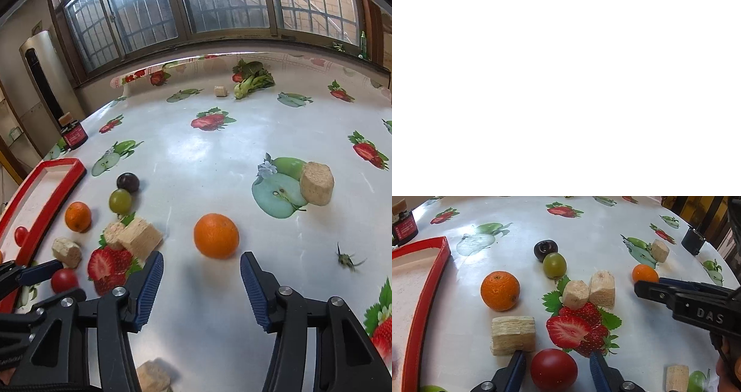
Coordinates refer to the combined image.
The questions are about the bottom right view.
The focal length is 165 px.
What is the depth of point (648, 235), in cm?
29.6
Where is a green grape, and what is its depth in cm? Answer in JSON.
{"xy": [554, 265], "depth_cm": 16.2}
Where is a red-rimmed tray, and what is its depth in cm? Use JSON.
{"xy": [426, 307], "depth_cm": 12.2}
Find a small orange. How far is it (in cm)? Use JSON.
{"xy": [644, 273], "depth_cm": 17.1}
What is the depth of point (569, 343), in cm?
13.9
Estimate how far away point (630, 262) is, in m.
0.22
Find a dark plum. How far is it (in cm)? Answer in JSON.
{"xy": [546, 249], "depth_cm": 17.3}
